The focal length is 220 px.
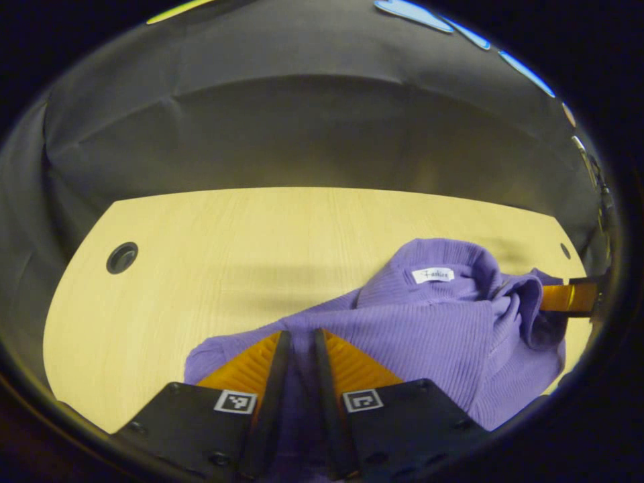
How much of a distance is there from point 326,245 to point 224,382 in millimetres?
183

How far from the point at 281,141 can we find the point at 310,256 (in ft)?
0.541

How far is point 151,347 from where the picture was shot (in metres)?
0.125

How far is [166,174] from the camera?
27.2 centimetres

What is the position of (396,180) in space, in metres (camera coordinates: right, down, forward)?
(0.113, -0.103, 0.294)

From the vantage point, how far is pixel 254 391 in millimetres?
66

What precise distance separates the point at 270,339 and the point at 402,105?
0.300 m

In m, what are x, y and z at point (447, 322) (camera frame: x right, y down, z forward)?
(0.102, 0.071, 0.139)

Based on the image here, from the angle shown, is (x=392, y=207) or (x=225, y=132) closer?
(x=225, y=132)

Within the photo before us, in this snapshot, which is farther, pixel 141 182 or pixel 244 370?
pixel 141 182

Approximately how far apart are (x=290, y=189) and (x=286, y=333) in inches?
9.19

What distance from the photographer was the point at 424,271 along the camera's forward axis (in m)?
0.192

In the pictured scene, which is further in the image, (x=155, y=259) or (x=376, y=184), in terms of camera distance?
(x=376, y=184)

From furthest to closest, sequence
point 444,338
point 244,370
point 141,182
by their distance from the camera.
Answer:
point 141,182 → point 444,338 → point 244,370

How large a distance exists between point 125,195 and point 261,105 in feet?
1.133

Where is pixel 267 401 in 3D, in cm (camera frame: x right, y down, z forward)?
(-1.9, 7.3, 6.1)

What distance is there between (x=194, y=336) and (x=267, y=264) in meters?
0.108

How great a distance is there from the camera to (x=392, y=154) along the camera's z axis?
0.256 metres

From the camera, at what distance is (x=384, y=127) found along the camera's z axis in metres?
0.225

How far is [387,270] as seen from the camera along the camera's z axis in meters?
0.193

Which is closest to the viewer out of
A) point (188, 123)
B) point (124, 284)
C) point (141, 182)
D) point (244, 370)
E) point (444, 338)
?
point (244, 370)

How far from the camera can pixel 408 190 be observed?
0.310 meters

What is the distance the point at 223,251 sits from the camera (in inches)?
8.51
